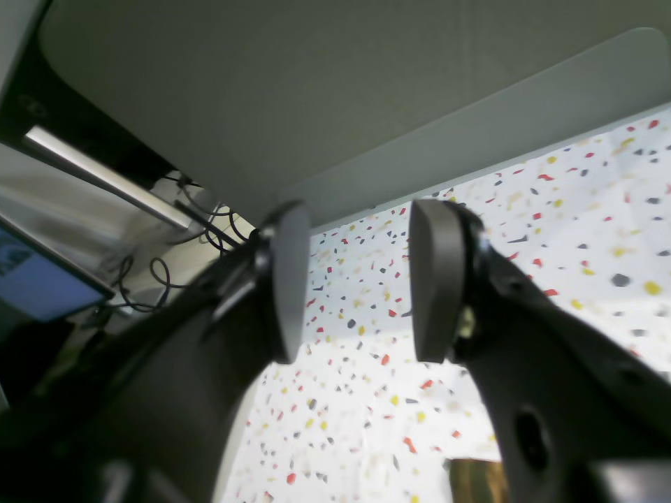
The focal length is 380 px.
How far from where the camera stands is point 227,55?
463mm

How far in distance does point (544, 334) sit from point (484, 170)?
0.495m

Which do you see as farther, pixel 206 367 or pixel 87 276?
pixel 87 276

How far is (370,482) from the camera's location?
372 millimetres

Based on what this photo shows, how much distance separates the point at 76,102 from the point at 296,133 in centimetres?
82.2

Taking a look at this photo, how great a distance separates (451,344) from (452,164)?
1.558 feet

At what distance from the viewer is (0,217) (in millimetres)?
649

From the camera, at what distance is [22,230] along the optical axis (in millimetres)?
661

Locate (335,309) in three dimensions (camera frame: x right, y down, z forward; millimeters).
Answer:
(2, 86, 560)

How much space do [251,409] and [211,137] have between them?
39.9 cm

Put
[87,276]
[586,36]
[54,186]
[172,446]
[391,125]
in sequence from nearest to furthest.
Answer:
[172,446] → [586,36] → [391,125] → [87,276] → [54,186]

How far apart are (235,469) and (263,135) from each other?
45.5cm

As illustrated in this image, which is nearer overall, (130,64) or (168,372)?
(168,372)

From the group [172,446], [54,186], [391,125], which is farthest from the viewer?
[54,186]

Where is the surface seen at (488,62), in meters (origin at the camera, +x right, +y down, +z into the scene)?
(0.167, -0.205, 0.399)

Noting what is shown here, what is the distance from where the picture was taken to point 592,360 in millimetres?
57

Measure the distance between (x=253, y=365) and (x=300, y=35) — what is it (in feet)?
1.388

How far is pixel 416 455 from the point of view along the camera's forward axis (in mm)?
354

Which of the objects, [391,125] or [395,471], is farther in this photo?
[391,125]

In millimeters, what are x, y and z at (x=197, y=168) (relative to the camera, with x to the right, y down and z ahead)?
(-220, -135, 636)

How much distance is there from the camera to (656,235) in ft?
1.026

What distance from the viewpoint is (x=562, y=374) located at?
60 millimetres

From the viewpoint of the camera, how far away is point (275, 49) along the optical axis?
0.443m
